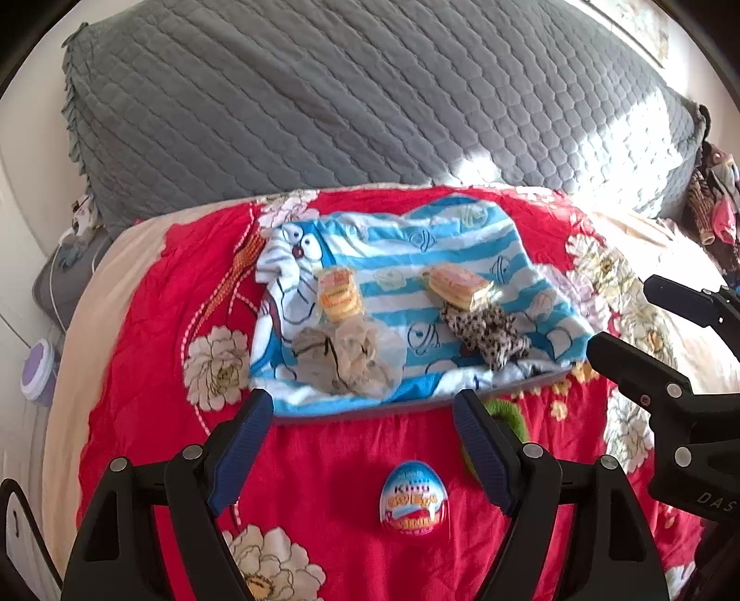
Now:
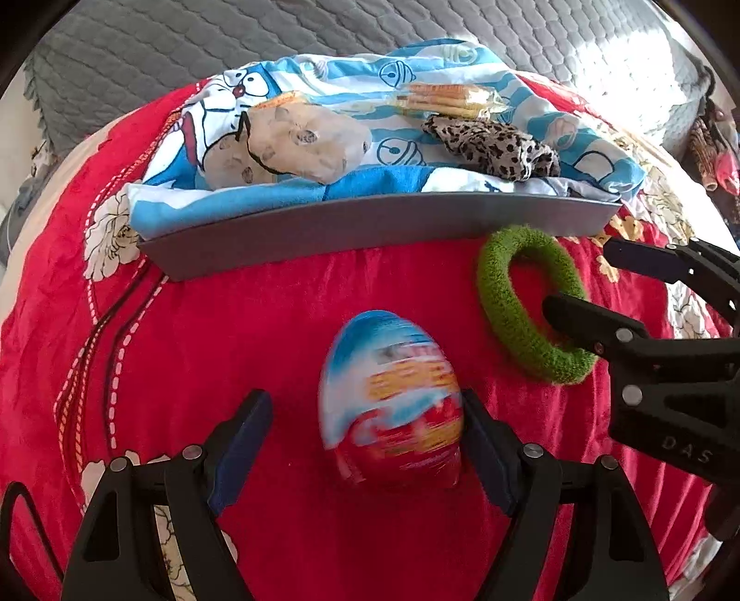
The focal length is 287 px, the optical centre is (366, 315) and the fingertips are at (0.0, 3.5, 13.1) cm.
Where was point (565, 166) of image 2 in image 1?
[539, 335]
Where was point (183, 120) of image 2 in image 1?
[269, 304]
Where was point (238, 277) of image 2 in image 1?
[322, 428]
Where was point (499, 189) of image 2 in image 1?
[483, 380]
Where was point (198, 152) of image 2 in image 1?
[281, 330]
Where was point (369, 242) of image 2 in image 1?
[402, 413]
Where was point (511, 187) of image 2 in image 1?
[491, 376]
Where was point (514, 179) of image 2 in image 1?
[493, 370]
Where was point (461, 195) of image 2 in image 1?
[457, 394]
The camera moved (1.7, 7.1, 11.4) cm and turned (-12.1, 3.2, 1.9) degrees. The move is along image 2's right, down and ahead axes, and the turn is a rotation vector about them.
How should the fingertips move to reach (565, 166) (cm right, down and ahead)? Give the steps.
Match in image 1: (539, 335)
Lens distortion: too large to triangulate
Estimated depth: about 14.8 cm
Right of the camera: about 14.4 cm
Down from the camera: about -10.8 cm
Offset = (right, down, depth) - fingertips = (14.4, -10.8, 14.8) - (0.0, 3.5, 13.1) = (14.4, -14.3, 1.7) cm
If I closed now, would that point be between the fingertips? no
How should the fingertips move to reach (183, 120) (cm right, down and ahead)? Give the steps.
Match in image 1: (269, 304)
Lens distortion: too large to triangulate
Estimated depth: about 12.9 cm
Right of the camera: about -12.4 cm
Down from the camera: about -13.2 cm
Offset = (right, down, depth) - fingertips = (-12.4, -13.2, 12.9) - (0.0, 3.5, 13.1) = (-12.4, -16.7, -0.2) cm
If I closed now, would that point be between the fingertips? no
